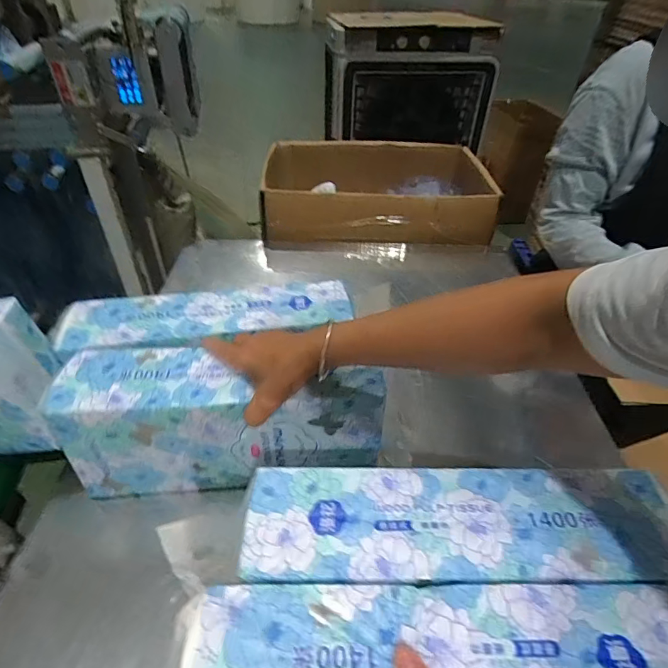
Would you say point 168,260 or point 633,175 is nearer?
point 633,175

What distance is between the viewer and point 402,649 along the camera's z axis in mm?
281

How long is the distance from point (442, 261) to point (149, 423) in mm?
738

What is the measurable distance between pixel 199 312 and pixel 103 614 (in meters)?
0.32

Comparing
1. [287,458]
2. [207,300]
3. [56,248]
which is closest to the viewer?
[287,458]

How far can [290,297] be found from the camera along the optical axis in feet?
1.81

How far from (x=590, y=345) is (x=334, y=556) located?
0.783 feet

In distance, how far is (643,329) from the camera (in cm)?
25.9

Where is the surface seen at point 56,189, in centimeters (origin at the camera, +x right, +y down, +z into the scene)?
(-69.5, -36.2, 108.0)

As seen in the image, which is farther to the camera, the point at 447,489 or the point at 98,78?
the point at 98,78

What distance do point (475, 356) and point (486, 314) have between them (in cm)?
3.6

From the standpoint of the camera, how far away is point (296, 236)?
0.98 metres

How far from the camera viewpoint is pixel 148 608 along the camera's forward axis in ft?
1.38

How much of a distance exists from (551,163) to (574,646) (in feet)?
2.56

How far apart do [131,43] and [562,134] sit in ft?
2.94

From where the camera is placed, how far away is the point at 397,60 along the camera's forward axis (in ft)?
5.59

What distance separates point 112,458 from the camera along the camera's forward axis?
18.13 inches

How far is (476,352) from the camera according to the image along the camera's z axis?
13.98 inches

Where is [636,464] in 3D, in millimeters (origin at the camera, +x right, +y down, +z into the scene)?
(414, 179, 590)

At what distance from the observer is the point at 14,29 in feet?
3.38

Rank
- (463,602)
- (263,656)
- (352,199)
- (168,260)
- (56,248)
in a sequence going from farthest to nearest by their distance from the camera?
(168,260) → (56,248) → (352,199) → (463,602) → (263,656)

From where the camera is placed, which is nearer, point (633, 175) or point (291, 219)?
point (633, 175)

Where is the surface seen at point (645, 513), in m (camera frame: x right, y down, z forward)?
(0.253, 0.146, 0.350)
